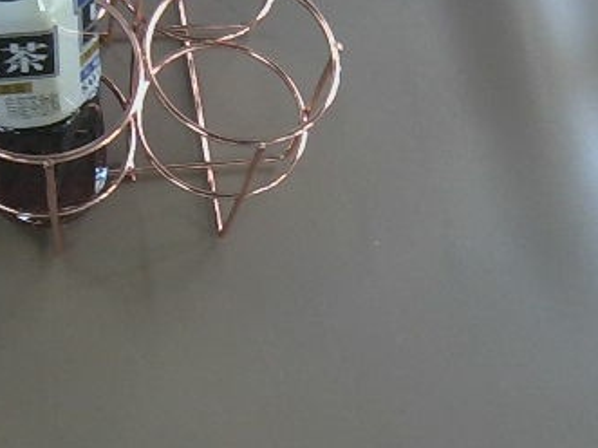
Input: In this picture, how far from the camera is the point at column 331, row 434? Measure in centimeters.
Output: 43.9cm
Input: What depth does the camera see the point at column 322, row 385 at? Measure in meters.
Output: 0.448m
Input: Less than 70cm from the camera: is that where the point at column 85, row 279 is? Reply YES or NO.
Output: YES
